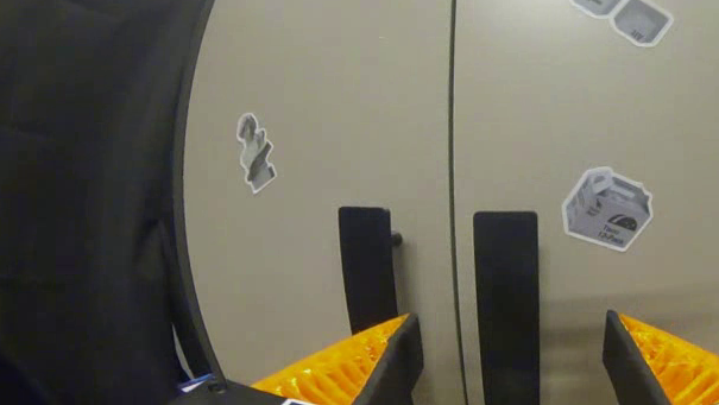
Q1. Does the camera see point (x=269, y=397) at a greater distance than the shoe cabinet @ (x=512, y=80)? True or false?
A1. False.

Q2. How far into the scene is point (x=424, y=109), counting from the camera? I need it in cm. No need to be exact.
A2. 21

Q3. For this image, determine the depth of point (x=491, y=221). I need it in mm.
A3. 155

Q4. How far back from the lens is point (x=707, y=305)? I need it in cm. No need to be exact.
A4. 13

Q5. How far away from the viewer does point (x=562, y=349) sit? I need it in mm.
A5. 172

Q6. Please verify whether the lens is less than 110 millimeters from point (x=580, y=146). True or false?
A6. False.

